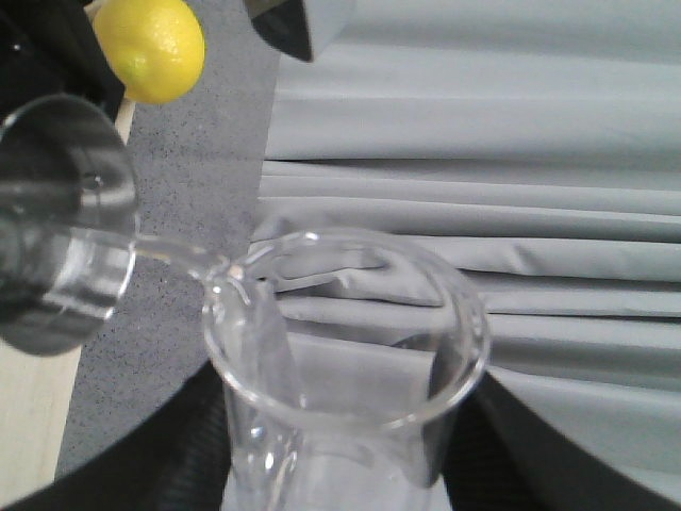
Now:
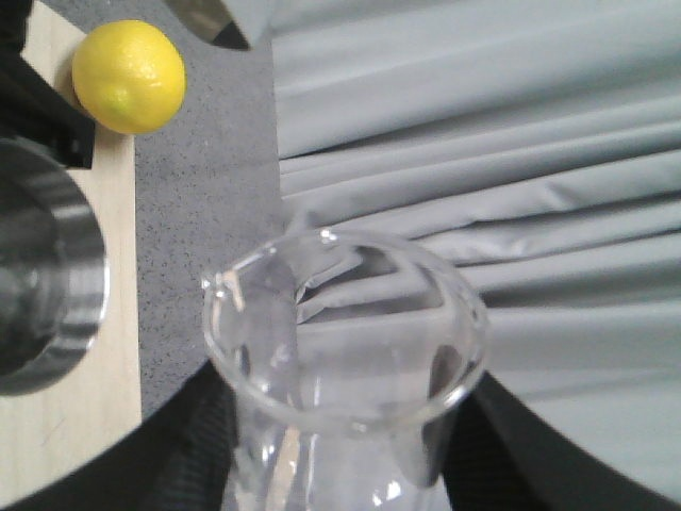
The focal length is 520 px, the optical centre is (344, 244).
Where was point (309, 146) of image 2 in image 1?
[296, 153]
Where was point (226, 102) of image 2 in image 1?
[227, 91]
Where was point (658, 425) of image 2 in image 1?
hidden
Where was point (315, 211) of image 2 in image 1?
[288, 219]
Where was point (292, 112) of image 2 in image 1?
[287, 116]
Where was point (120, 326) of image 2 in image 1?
hidden
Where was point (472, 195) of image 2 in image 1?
[443, 239]
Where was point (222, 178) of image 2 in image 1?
[207, 165]
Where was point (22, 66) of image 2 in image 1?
[78, 17]
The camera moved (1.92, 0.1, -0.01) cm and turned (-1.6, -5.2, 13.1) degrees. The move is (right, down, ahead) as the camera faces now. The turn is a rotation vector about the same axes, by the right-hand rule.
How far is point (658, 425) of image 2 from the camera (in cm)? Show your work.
Same point in image 1: hidden, so can't triangulate
Depth ≈ 58.9 cm
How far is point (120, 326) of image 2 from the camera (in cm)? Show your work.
Same point in image 1: hidden, so can't triangulate
Depth ≈ 34.5 cm
